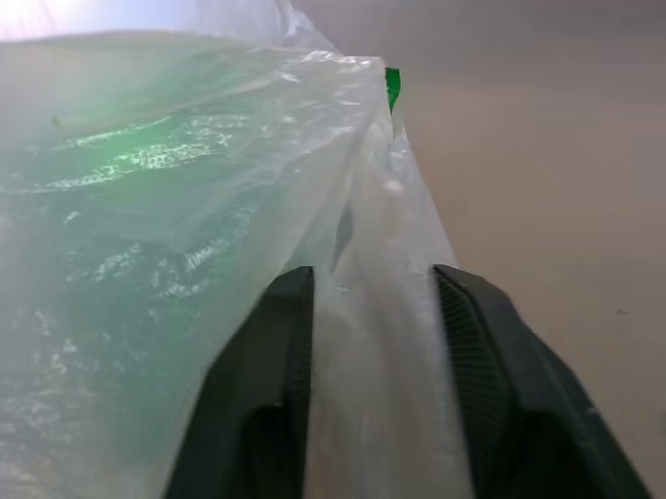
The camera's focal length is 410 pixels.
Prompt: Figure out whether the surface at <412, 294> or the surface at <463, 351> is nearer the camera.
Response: The surface at <463, 351>.

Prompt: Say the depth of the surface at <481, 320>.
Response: Approximately 71 millimetres.

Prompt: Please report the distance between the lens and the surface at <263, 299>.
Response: Approximately 78 millimetres.

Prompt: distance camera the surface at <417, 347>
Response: Approximately 88 millimetres.

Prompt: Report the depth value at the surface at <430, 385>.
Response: Approximately 83 millimetres.

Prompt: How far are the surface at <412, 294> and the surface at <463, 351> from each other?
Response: Approximately 23 millimetres.

